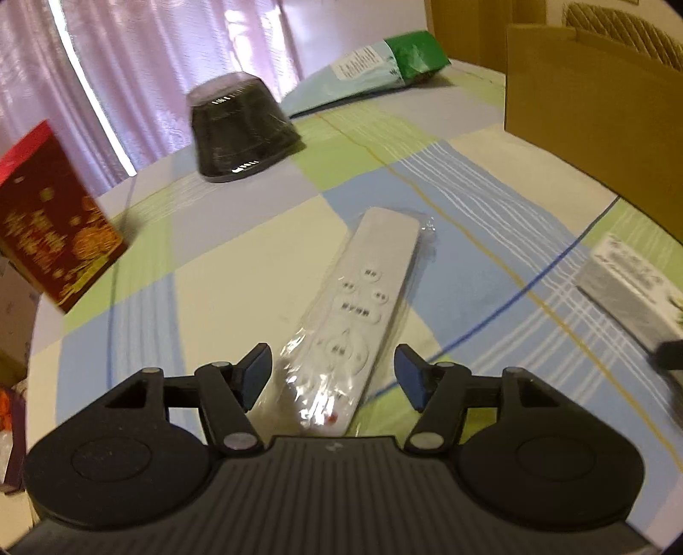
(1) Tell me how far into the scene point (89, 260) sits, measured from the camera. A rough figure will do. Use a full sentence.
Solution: From the lens, point (89, 260) is about 25 cm away.
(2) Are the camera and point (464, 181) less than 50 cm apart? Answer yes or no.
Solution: yes
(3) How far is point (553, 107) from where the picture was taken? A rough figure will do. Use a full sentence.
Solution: From the lens, point (553, 107) is about 22 cm away.
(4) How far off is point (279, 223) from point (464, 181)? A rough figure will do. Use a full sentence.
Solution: Measured point to point, point (464, 181) and point (279, 223) are 16 cm apart.
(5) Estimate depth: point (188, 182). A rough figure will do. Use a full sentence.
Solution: Looking through the camera, point (188, 182) is about 35 cm away.
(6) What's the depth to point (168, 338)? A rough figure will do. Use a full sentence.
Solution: Point (168, 338) has a depth from the camera of 20 cm.
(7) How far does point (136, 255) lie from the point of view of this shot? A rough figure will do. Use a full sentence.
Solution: The distance between the lens and point (136, 255) is 27 cm.
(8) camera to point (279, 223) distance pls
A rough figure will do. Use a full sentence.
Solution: Judging by eye, point (279, 223) is 26 cm from the camera.
